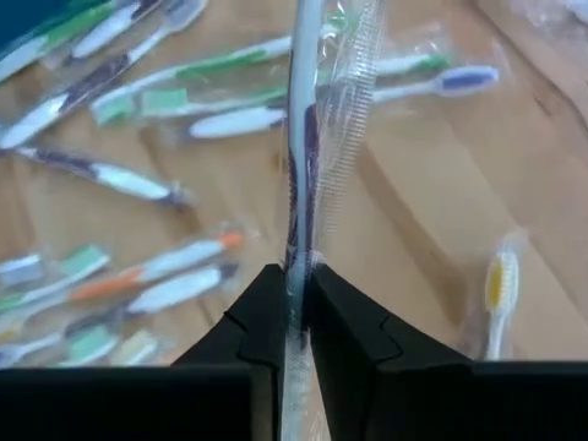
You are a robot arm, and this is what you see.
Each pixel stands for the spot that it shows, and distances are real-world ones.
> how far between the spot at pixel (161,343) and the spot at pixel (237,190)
about 10.2 cm
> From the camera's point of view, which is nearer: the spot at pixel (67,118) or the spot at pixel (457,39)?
the spot at pixel (457,39)
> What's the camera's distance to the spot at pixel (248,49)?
about 24.9 cm
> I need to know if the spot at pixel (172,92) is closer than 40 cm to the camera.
yes
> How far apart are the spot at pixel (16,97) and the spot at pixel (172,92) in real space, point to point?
about 13.2 cm
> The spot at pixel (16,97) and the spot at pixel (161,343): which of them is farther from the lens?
the spot at pixel (16,97)
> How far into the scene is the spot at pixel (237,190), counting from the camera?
about 24.1 cm
